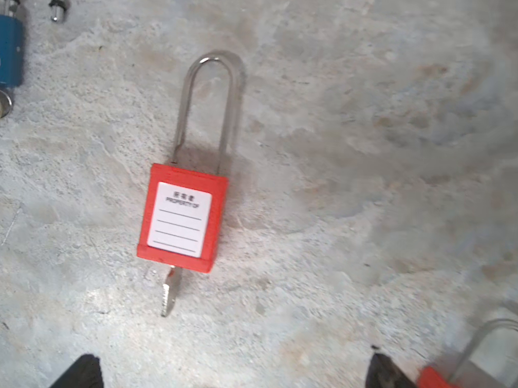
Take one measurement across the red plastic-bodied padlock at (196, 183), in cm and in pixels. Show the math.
Real span ≈ 3.9 cm
Endpoints: (151, 175), (227, 189)
Span in pixels = √((227 − 151)² + (189 − 175)²) = 77 px
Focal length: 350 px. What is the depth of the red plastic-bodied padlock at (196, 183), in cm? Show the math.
Depth = focal length × real span ÷ span in pixels = 350 × 3.9 ÷ 77 = 17.7 cm
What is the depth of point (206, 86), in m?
0.19
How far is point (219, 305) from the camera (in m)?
0.19
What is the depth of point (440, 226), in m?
0.18
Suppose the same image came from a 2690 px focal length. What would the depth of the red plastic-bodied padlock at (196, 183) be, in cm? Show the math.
Depth = focal length × real span ÷ span in pixels = 2690 × 3.9 ÷ 77 = 136.2 cm
